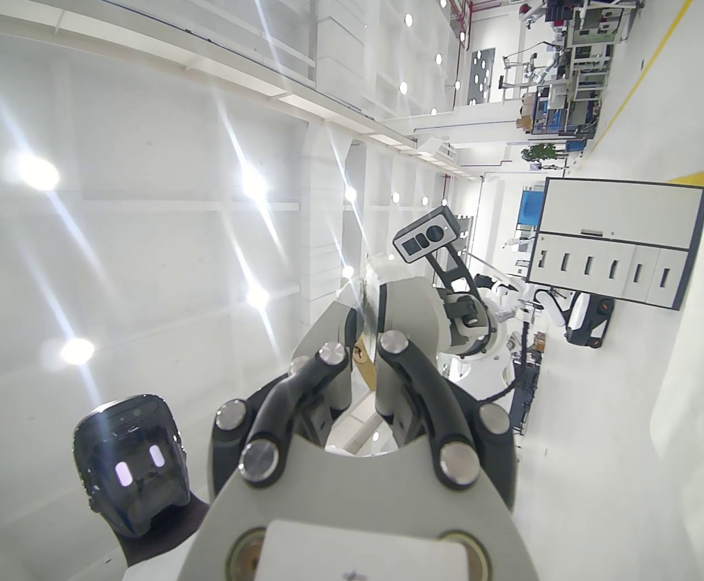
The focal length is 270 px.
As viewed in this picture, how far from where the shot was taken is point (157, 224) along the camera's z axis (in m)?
2.74

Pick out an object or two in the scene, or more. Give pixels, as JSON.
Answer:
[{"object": "thin key", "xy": [371, 316]}]

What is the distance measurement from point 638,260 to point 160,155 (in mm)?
3942

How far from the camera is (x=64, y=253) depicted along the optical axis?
6.859ft

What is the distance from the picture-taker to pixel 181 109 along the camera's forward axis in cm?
264.6

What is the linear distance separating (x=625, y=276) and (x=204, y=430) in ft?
14.89

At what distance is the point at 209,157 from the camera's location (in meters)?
2.99

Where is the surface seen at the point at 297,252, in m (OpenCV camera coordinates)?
(-0.819, -0.599, 4.206)

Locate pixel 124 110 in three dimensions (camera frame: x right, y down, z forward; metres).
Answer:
(-2.118, -1.670, 2.287)

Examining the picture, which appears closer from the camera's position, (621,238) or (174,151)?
(621,238)

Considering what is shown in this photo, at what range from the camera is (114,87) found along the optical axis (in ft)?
7.16

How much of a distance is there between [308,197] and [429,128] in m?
3.09

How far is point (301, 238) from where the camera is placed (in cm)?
417.1

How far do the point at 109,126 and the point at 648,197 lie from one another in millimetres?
4073

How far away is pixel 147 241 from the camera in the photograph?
8.885 ft

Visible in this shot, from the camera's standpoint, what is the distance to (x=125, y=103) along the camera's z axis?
7.457 feet
